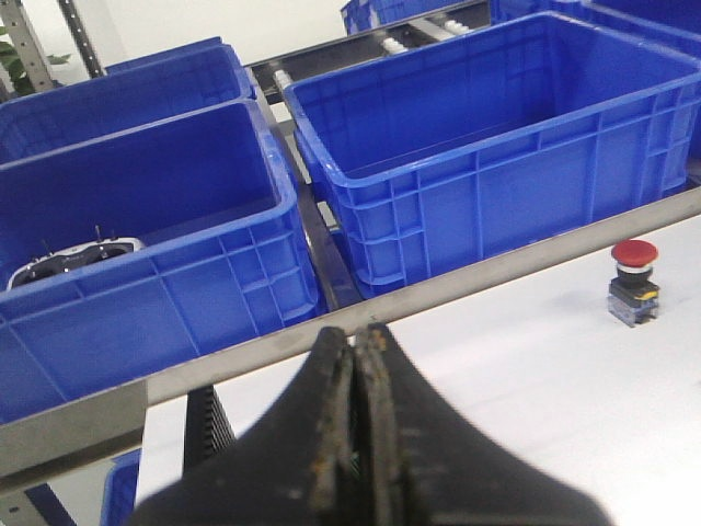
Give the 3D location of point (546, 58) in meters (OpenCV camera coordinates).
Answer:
(0.302, -0.279, 0.838)

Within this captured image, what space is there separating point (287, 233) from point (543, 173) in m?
0.282

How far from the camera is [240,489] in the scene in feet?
0.191

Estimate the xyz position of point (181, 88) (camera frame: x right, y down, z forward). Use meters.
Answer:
(-0.320, -0.283, 1.016)

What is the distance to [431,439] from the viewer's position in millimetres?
72

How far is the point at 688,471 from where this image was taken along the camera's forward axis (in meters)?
0.384

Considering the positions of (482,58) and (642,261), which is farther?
(482,58)

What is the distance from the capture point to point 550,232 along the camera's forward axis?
0.633 m

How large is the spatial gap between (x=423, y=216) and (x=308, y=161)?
18.9 centimetres

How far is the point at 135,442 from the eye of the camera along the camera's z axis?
0.594 metres

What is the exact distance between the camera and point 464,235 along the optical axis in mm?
595

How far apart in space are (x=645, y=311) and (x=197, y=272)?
428 millimetres

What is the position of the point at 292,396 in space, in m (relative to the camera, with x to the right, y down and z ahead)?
(-0.010, 0.026, 0.088)

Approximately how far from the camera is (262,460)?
66 millimetres

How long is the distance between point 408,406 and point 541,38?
2.828 ft

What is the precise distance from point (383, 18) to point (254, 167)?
1.165 m

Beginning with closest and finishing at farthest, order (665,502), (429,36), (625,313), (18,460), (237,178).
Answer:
(665,502)
(625,313)
(18,460)
(237,178)
(429,36)

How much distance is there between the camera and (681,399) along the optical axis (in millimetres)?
438

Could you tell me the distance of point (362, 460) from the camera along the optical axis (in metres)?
0.094

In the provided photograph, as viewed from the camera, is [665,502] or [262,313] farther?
[262,313]

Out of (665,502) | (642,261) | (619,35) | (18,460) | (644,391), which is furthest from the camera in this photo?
(619,35)

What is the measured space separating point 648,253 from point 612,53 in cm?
34.0

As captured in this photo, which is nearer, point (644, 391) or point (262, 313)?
point (644, 391)
